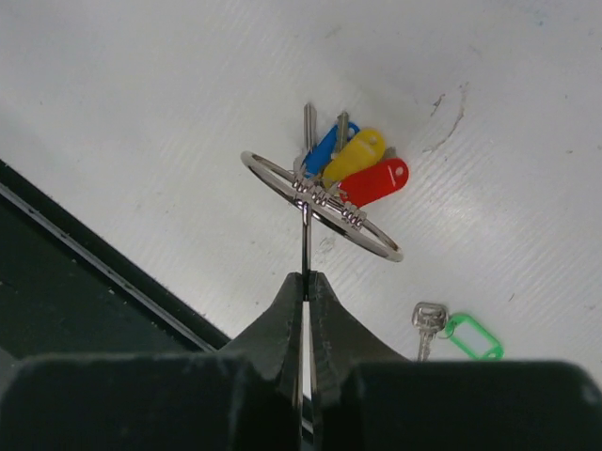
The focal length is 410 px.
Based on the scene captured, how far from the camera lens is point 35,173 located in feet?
1.052

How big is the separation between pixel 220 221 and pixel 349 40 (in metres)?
0.151

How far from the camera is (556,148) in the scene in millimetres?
245

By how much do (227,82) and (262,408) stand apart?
0.261m

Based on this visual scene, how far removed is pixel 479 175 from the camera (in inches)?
10.14

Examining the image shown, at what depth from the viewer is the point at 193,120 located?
28.4cm

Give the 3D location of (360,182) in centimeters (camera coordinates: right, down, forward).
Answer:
(3.8, -2.7, 25.8)

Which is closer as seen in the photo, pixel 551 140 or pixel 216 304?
pixel 551 140

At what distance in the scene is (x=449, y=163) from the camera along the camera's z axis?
0.851ft

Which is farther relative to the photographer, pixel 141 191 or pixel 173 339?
pixel 173 339

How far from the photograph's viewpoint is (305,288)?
12.1 cm

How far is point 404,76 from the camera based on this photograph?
0.250 m

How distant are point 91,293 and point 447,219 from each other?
293mm

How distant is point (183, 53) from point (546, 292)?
11.51 inches

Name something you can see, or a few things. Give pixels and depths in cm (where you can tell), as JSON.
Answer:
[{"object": "green-headed key", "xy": [473, 334], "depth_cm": 28.7}, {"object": "metal keyring", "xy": [322, 206]}]

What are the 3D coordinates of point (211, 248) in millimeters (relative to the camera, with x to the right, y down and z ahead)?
(-68, 18, 309)

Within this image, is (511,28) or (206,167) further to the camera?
(206,167)

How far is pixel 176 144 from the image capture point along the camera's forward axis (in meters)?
0.291
